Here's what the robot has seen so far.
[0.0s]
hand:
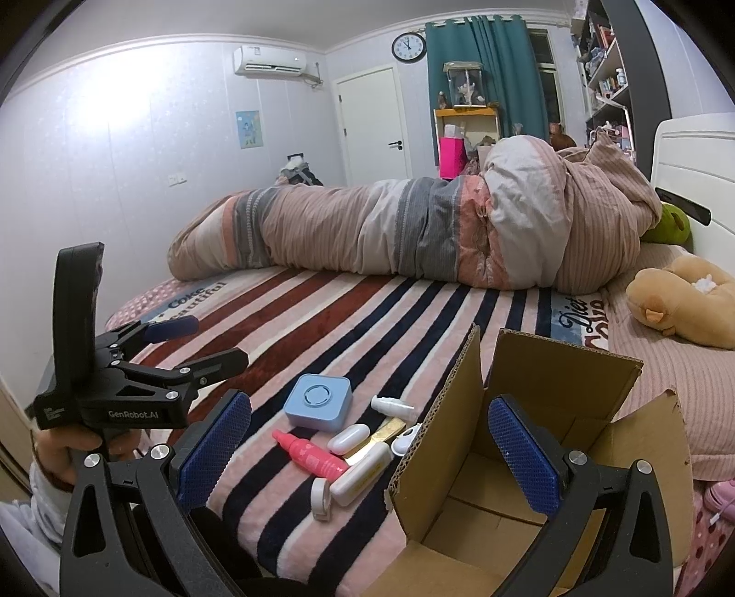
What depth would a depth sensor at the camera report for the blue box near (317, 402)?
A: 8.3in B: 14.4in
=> B
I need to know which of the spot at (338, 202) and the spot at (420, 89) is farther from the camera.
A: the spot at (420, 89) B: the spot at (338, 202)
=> A
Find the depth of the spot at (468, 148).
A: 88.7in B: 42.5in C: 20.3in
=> A
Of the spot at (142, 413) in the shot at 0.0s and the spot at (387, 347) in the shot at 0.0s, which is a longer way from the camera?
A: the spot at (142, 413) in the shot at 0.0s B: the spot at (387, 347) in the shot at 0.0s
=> B
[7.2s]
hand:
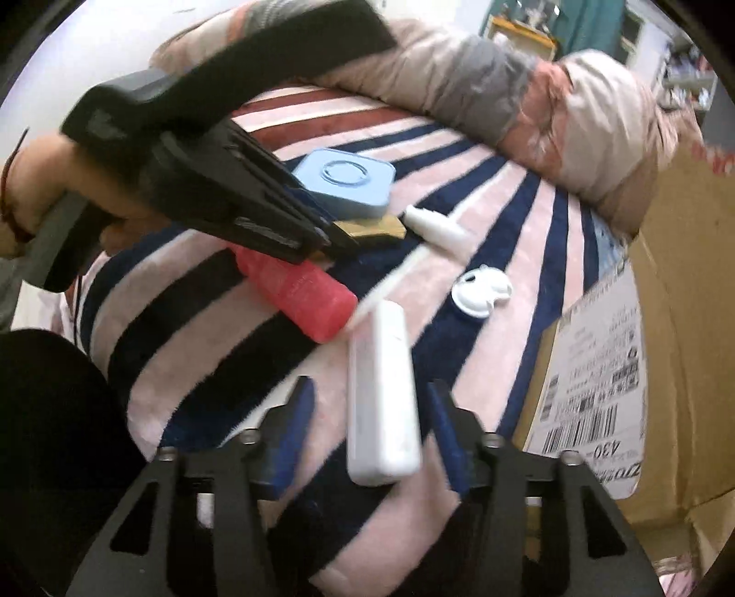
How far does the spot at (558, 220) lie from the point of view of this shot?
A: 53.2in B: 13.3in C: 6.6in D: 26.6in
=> B
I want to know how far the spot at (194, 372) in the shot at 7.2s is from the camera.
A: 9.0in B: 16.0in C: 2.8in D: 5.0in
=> D
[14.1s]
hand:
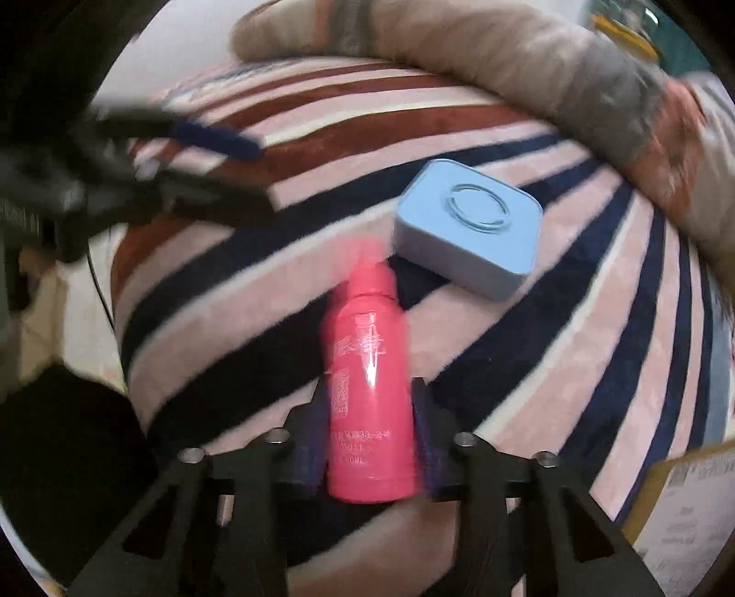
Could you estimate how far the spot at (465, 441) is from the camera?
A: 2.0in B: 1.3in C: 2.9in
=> C
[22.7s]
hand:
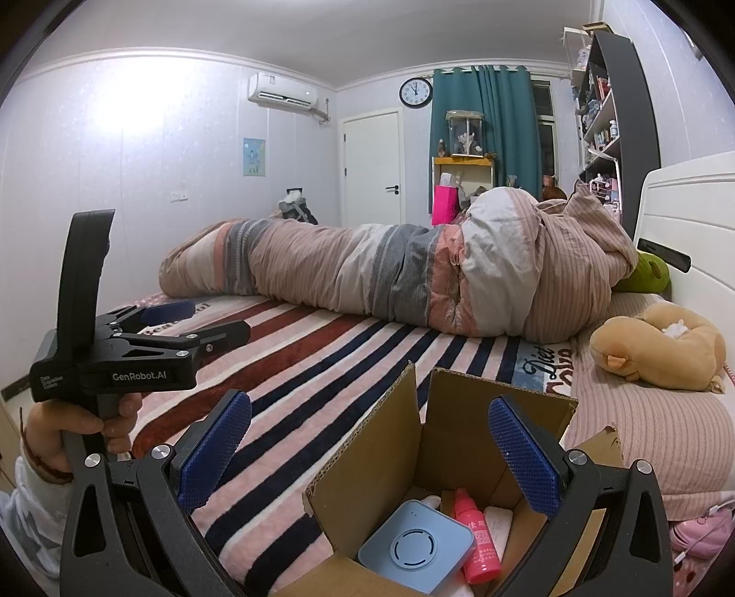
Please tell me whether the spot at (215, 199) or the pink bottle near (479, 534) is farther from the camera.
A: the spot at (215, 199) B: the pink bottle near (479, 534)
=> A
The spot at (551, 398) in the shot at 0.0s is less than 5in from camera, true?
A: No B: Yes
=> A
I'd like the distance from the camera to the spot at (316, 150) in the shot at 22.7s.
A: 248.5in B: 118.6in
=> B
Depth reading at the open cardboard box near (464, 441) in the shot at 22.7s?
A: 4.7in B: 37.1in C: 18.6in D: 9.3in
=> D
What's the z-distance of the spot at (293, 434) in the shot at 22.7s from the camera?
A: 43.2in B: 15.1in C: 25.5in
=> B
